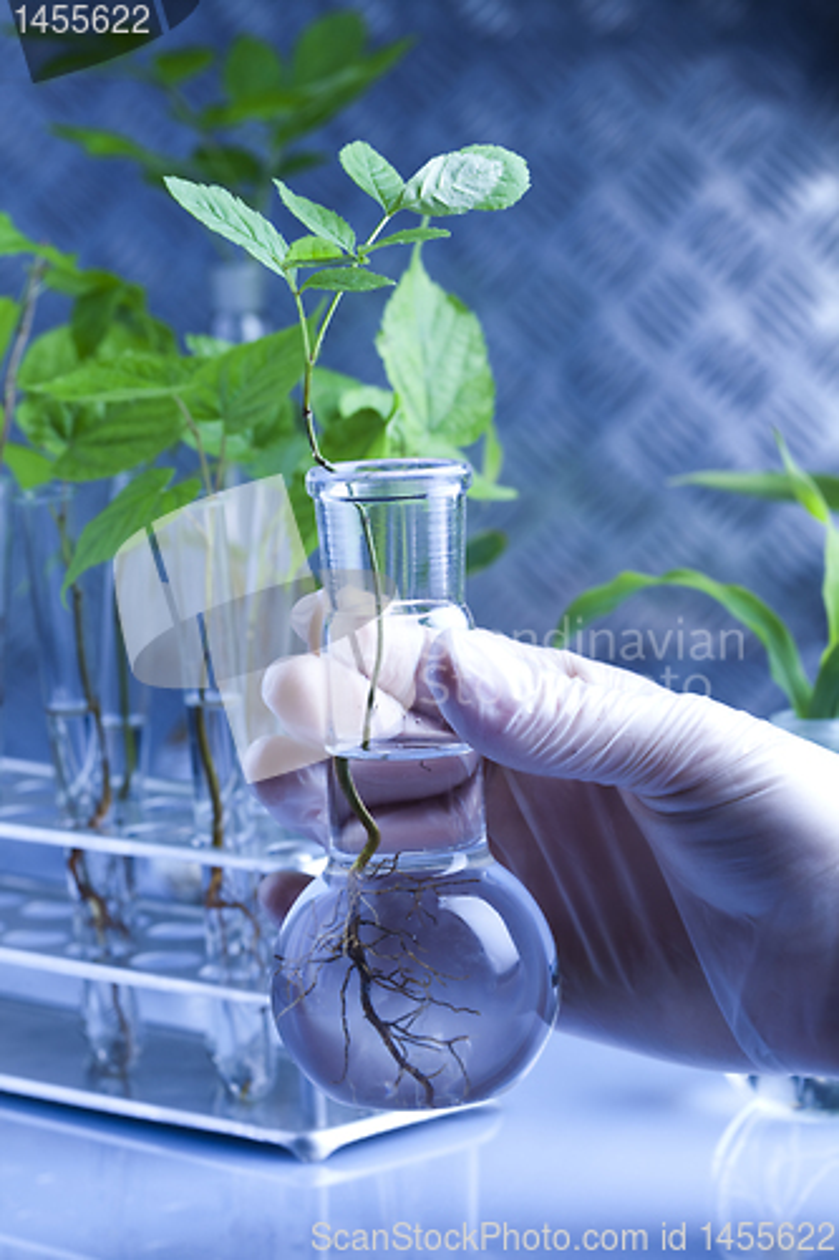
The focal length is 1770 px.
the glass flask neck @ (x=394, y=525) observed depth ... 0.38 m
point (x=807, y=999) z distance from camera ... 0.49 m
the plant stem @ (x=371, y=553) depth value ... 0.38 m
